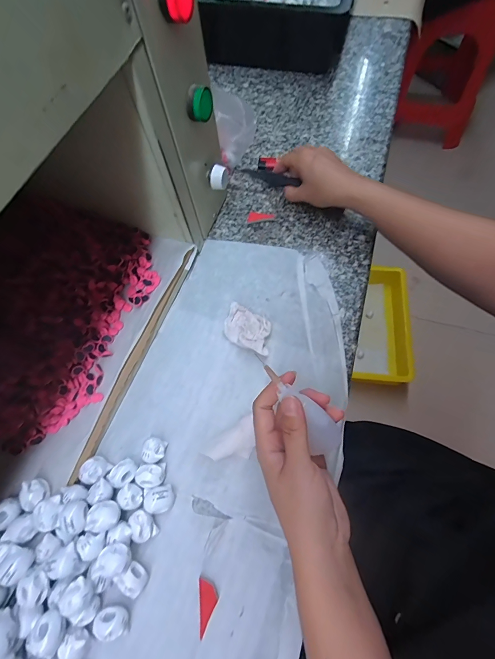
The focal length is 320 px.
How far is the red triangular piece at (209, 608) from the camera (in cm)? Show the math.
Edge pixels: (200, 576), (201, 640)
Physical span ~ 5.1 cm
Apparent span = sqrt((201 - 200)**2 + (640 - 576)**2) = 64 px
Depth = focal length * physical span / apparent span = 320 * 5.1 / 64 = 25.5 cm
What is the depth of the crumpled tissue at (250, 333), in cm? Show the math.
Edge pixels: (225, 319), (268, 338)
Physical span ~ 5.2 cm
Apparent span = sqrt((268 - 225)**2 + (338 - 319)**2) = 47 px
Depth = focal length * physical span / apparent span = 320 * 5.2 / 47 = 35.4 cm
